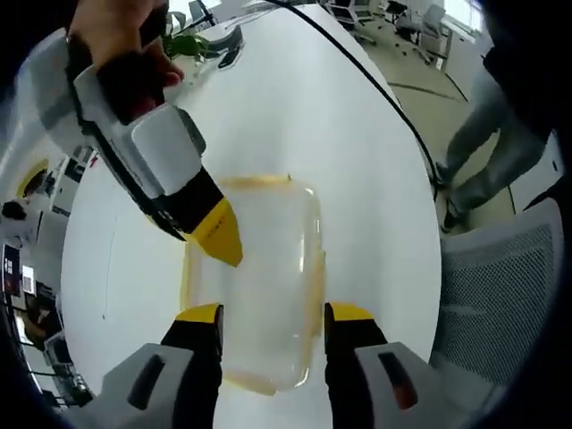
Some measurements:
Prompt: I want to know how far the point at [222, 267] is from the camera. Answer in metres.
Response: Approximately 0.218 m

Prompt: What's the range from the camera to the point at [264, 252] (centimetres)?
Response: Approximately 21.3 cm

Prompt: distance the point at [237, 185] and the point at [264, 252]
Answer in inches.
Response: Approximately 3.9 in

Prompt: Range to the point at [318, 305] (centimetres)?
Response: Approximately 18.2 cm

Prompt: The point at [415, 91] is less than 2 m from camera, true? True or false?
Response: True

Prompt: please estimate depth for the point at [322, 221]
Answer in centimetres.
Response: Approximately 20.9 cm

